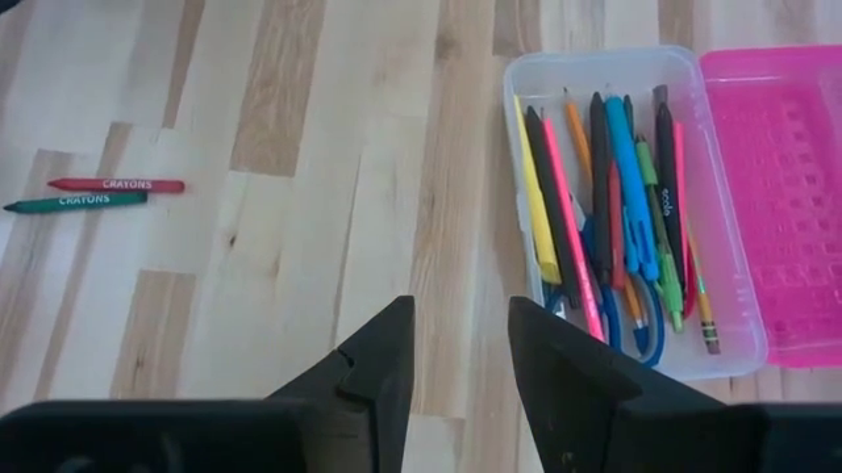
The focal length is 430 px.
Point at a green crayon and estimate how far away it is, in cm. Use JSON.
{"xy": [95, 201], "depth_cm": 28.3}
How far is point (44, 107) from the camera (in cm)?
29.8
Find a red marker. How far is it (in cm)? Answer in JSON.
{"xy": [162, 185], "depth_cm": 28.8}
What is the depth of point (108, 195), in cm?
28.4
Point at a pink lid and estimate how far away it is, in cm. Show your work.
Position in the image: (772, 86)
Opposite edges: (771, 49), (771, 361)
Span in pixels = 361 − 49 = 312 px
Real span ≈ 22.2 cm
Distance = focal length × real span / span in pixels = 430 × 22.2 / 312 = 30.6 cm
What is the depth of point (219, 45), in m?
0.315
